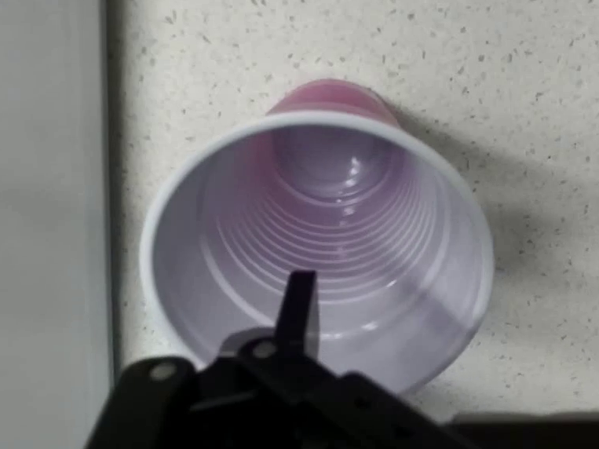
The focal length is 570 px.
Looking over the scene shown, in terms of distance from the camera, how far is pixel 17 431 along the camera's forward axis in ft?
1.129

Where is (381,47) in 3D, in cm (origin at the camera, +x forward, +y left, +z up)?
(23.5, -3.4, 7.3)

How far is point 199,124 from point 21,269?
11.7 centimetres

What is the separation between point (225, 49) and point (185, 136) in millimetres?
43

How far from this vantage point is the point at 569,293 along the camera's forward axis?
0.281 meters

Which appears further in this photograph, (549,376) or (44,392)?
(44,392)

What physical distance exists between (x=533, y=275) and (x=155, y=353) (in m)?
0.201

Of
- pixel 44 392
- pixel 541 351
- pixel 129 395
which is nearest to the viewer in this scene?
pixel 129 395

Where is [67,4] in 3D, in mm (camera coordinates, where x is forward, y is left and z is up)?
(236, 89, 86)

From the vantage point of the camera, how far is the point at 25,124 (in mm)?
260

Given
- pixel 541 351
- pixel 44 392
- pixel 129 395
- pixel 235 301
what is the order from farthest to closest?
pixel 44 392 > pixel 541 351 > pixel 235 301 > pixel 129 395

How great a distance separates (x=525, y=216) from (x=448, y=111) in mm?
66

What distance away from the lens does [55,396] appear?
331 millimetres

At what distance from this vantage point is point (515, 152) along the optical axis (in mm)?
250

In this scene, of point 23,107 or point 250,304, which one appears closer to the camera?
point 250,304

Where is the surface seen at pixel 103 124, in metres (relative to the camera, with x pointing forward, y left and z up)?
(0.248, 0.080, 0.041)

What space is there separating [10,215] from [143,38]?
0.351ft

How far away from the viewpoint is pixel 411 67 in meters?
0.238

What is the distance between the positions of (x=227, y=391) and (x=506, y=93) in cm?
18.6

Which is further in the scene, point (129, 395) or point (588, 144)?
point (588, 144)

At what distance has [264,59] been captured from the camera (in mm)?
242

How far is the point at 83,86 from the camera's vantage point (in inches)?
9.79

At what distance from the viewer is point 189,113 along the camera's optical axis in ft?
0.836
